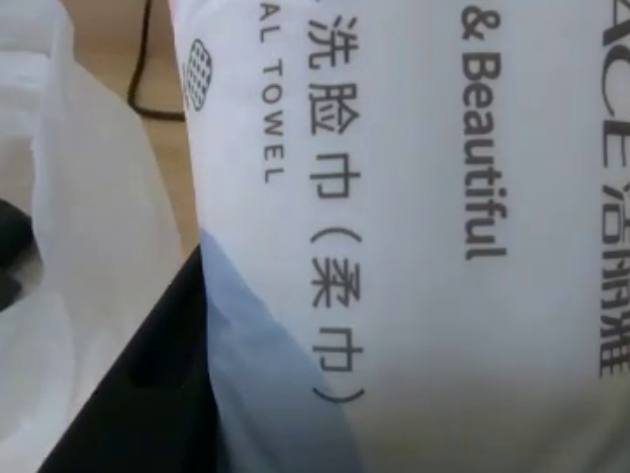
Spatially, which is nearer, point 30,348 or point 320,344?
point 320,344

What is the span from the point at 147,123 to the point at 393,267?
394mm

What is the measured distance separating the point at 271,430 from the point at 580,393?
0.139ft

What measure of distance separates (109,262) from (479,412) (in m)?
0.229

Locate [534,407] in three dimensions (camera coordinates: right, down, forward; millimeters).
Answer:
(29, 23, 73)

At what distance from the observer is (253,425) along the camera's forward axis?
81 mm

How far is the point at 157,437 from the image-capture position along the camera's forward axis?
7.5 centimetres

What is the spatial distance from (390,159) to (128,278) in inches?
8.94

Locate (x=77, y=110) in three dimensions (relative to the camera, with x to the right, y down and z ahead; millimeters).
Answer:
(-125, -67, 317)

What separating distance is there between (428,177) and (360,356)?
0.082ft

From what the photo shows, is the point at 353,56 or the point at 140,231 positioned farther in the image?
the point at 140,231

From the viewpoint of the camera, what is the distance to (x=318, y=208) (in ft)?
0.242

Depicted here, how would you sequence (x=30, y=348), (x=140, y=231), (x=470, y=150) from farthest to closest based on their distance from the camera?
(x=140, y=231)
(x=30, y=348)
(x=470, y=150)

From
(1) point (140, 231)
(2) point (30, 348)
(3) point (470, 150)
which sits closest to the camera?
(3) point (470, 150)

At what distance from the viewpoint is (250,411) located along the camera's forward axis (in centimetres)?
8.1

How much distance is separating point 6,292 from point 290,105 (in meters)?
0.323

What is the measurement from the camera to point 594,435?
2.91 inches

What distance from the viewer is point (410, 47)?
0.227 feet

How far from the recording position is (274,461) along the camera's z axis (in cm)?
8.0

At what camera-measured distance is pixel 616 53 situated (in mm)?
70

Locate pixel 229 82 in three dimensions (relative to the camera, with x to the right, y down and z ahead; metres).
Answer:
(-0.011, -0.021, 0.078)

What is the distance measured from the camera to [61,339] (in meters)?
0.235

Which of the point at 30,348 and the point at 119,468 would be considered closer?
the point at 119,468
